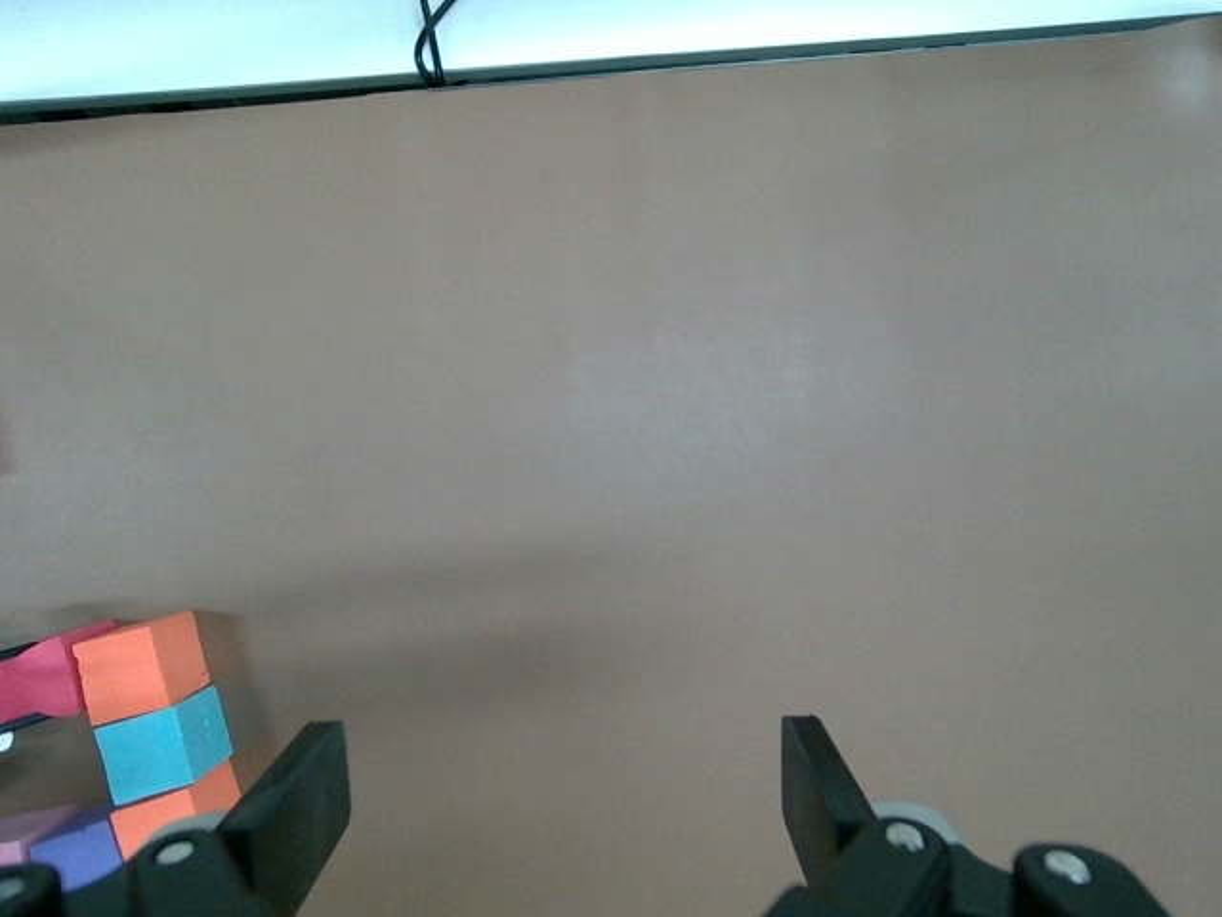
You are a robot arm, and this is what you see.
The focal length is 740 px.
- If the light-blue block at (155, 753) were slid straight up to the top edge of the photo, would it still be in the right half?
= no
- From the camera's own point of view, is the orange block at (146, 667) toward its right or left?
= left
